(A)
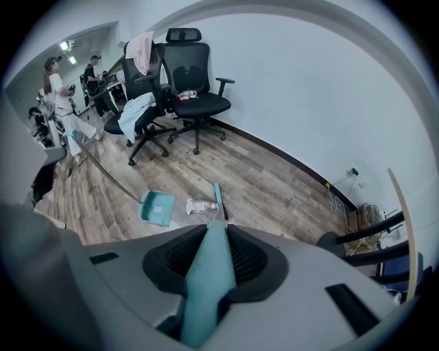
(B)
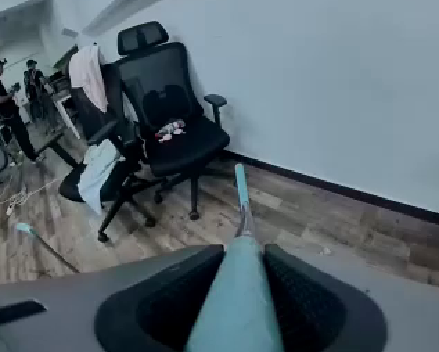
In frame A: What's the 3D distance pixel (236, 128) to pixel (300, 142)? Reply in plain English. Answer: Approximately 0.769 m.
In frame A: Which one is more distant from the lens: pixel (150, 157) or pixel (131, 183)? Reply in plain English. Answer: My answer is pixel (150, 157).
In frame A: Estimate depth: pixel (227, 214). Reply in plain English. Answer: 0.732 m, roughly.
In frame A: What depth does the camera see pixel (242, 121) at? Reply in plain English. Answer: Looks like 1.150 m.
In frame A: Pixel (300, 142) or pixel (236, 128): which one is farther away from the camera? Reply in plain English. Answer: Pixel (236, 128) is more distant.
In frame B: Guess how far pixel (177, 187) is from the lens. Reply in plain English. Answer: Its depth is about 1.708 m.
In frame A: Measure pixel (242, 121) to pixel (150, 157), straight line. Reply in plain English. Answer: ~1.123 m
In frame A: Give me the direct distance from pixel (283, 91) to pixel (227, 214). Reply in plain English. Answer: Just about 1.143 m.
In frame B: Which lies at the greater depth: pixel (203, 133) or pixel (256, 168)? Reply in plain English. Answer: Pixel (256, 168) is further away.
